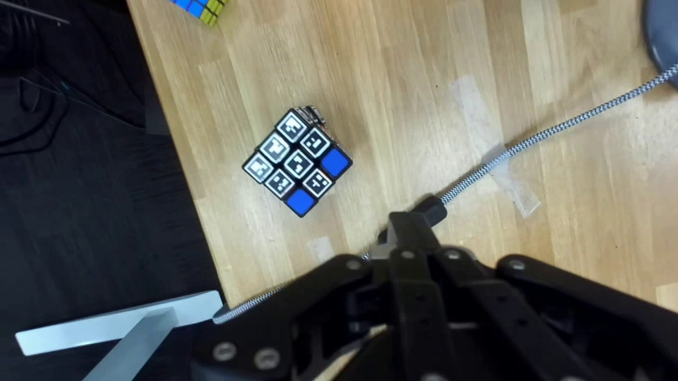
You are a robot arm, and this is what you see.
The surface at [243, 215] and the surface at [18, 43] are 35.6 cm apart.
Of the surface at [161, 271] and the surface at [18, 43], the one sitting further away is the surface at [161, 271].
The picture puts the surface at [106, 326] at a depth of 114.2 cm.
Of the surface at [172, 159] and the surface at [243, 215], nearest the camera position is the surface at [243, 215].
Along the camera's viewing axis, the surface at [90, 153] is 104.6 cm out.
The surface at [107, 190] has a depth from the camera of 107.1 cm.
